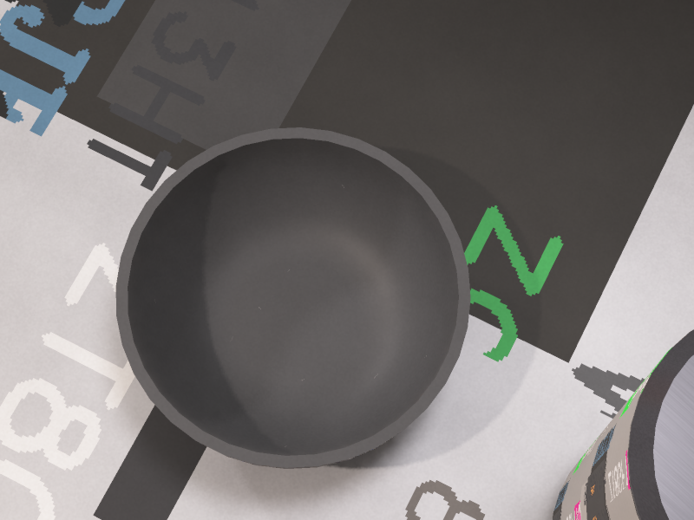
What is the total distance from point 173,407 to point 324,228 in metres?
0.072

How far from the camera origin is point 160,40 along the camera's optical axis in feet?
1.540

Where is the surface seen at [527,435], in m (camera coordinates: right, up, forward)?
(0.048, -0.047, 0.436)

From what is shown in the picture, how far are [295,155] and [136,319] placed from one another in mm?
61

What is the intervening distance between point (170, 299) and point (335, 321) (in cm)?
4.5

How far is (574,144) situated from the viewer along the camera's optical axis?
0.461m

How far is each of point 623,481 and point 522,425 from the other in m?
0.116

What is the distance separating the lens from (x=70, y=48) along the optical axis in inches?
18.43

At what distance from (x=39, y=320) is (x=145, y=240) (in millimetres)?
43

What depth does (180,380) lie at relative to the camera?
0.425m

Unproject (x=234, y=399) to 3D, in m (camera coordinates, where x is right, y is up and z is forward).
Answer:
(-0.030, -0.037, 0.432)

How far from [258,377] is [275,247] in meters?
0.037

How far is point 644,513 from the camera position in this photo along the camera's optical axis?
31.1cm

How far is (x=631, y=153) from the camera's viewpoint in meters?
0.461

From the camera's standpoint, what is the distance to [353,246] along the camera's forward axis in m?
0.446

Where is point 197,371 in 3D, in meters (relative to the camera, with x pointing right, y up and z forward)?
(-0.040, -0.030, 0.432)

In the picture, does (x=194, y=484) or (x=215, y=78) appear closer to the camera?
(x=194, y=484)

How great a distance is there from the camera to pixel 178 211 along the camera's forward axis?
43.1 cm

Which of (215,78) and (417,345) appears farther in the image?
(215,78)

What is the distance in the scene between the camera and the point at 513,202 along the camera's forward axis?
0.456 meters
